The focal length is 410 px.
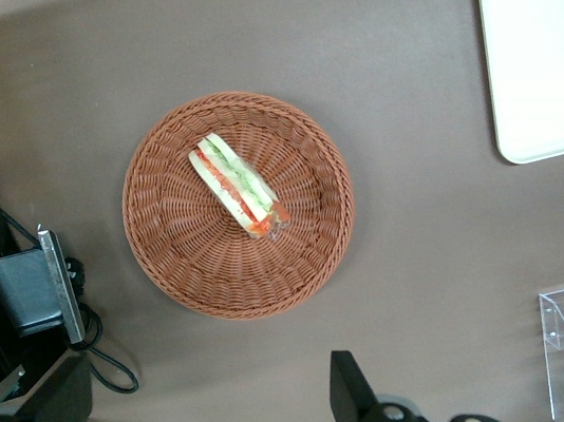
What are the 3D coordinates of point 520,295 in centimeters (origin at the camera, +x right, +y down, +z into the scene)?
(34.9, 12.5, 60.7)

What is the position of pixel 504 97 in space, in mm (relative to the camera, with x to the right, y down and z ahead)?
(291, -149, 549)

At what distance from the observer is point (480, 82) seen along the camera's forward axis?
546 mm

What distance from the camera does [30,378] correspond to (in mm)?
492

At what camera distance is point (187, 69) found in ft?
1.744

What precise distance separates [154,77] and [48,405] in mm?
493

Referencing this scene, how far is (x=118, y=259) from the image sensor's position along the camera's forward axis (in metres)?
0.580

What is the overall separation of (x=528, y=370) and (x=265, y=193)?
509 mm

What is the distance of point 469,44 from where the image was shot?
53.7 centimetres

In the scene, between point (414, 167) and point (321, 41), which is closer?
point (321, 41)

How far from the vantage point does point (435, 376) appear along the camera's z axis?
0.630 m

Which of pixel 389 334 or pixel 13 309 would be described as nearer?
pixel 13 309

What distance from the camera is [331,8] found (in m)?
0.523

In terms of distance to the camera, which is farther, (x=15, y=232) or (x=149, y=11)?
(x=15, y=232)

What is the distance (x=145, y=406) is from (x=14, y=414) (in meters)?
0.605

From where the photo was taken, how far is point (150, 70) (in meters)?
0.531

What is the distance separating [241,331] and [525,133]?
483 mm

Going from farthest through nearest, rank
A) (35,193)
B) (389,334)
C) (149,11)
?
(389,334) > (35,193) > (149,11)

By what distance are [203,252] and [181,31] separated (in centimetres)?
29.3

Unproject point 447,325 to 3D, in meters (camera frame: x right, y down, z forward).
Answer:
(0.246, 0.171, 0.613)

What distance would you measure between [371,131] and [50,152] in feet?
1.429

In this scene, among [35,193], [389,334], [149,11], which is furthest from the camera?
[389,334]

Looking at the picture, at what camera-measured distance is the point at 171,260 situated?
55.6cm
